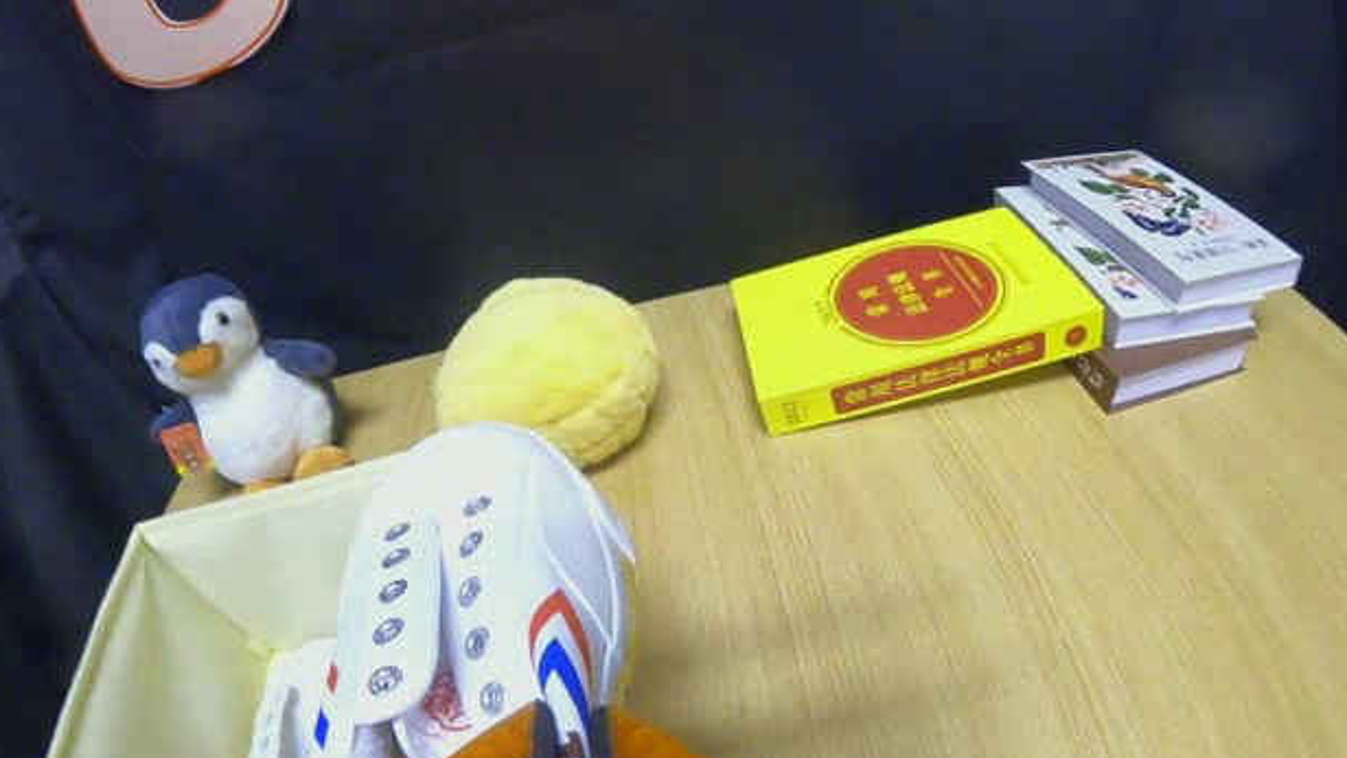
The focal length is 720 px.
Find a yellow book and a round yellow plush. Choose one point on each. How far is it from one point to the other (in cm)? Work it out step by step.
Yellow book: pixel (903, 316), depth: about 49.5 cm
Round yellow plush: pixel (553, 366), depth: about 47.7 cm
Gap in the image plane: about 26.5 cm
Depth gap = 49.5 - 47.7 = 1.8 cm
Total distance = sqrt(gap in the image plane^2 + depth gap^2) = sqrt(26.5^2 + 1.8^2) = 26.6 cm
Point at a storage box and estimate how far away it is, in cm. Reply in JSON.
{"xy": [222, 596], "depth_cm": 38.0}
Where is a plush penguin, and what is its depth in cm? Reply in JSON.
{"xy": [250, 382], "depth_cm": 55.8}
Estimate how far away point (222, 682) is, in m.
0.366
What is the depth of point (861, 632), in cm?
36.4
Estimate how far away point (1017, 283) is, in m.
0.468
